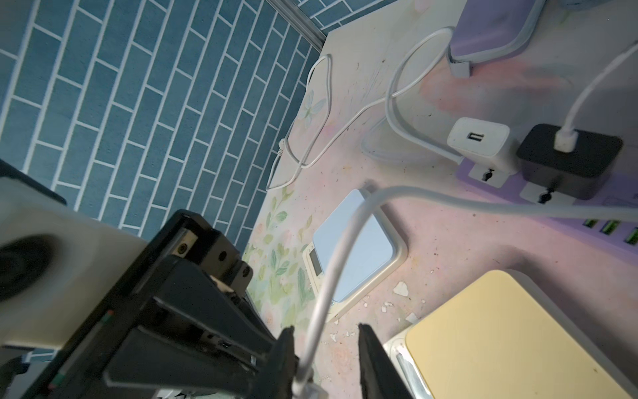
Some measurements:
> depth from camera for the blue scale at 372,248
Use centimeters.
Close to 30.8 centimeters.
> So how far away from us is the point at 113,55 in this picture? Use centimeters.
46.2 centimeters from the camera.
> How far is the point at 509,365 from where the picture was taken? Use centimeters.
Estimated at 18.4 centimeters.
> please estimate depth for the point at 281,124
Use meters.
Looks like 0.698 meters.
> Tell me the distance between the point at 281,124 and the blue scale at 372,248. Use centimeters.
Looks like 52.6 centimeters.
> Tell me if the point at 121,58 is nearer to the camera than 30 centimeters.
No.
